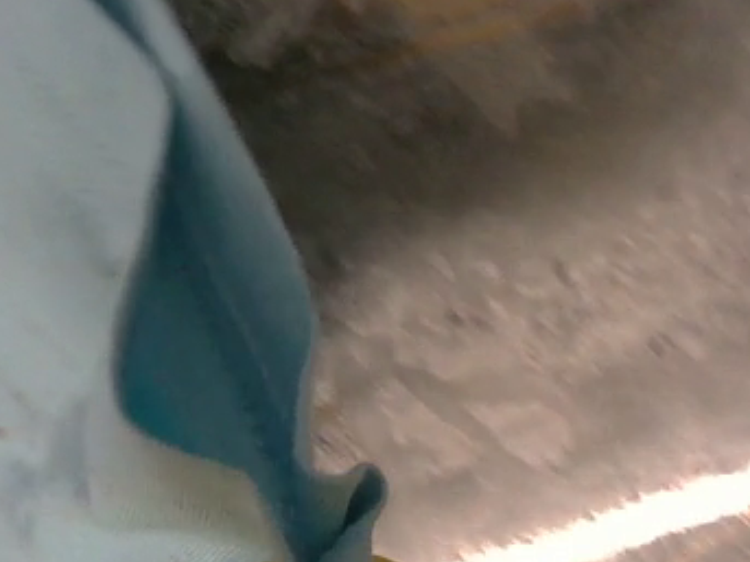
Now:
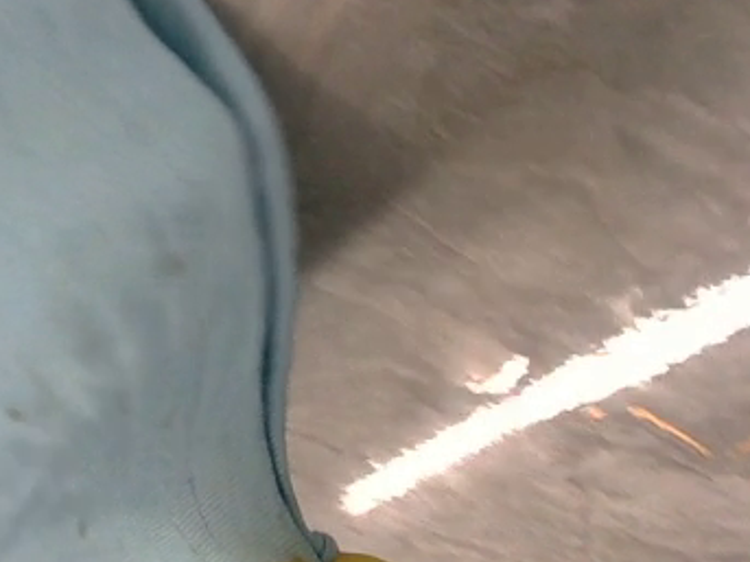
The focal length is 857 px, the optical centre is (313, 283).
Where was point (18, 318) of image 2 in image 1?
out of view
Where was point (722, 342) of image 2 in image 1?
out of view
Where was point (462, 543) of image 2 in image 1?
out of view
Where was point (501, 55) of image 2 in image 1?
out of view
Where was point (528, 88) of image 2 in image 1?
out of view
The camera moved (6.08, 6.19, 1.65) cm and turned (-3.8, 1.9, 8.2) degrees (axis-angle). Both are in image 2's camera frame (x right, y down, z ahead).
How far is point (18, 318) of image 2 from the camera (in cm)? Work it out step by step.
In image 1: out of view, so can't triangulate
Depth by eye ≈ 15.9 cm
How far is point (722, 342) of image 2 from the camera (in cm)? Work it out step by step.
In image 1: out of view, so can't triangulate
Depth by eye ≈ 12.6 cm
